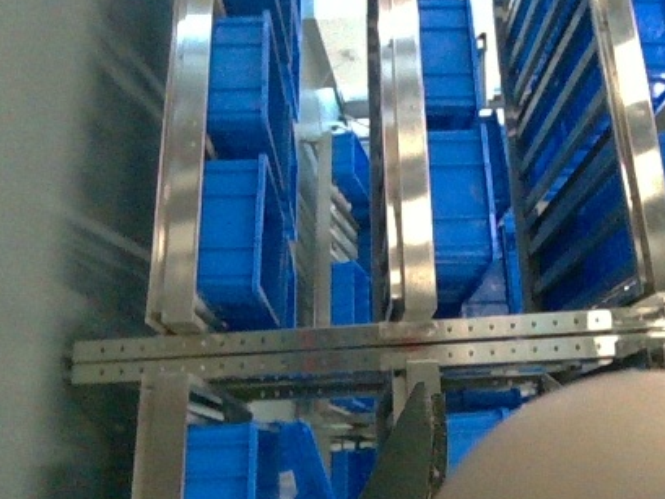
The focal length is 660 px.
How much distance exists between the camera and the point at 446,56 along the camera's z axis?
66.14 inches

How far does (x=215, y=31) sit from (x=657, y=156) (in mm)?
1184

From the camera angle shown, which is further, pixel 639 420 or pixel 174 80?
pixel 174 80

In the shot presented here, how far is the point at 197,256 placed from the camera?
5.170 feet

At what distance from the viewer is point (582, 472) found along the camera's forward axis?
6.6 centimetres

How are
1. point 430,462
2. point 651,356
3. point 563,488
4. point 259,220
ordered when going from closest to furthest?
point 563,488, point 430,462, point 651,356, point 259,220

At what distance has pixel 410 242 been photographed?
1475 mm

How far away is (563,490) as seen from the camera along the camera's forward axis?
0.066m

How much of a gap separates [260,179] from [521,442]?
1.608 metres

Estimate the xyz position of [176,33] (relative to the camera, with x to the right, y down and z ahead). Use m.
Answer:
(-0.392, -0.551, 1.738)

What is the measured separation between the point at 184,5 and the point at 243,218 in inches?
23.93

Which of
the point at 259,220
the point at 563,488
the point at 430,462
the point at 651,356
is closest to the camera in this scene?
the point at 563,488

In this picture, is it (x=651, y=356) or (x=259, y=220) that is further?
(x=259, y=220)

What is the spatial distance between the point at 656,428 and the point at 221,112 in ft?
5.682

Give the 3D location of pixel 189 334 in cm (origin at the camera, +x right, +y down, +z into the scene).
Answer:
(-33.8, 20.3, 163.7)

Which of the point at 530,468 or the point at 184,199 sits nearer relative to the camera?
the point at 530,468

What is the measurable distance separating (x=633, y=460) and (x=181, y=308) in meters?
1.514

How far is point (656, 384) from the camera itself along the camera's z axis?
71 mm

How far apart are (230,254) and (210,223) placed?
9.5 cm

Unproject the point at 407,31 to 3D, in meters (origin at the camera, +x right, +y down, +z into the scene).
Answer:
(0.189, -0.554, 1.661)

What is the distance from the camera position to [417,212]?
4.909 feet

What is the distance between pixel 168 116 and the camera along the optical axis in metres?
1.651

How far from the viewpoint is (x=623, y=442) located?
6.7cm
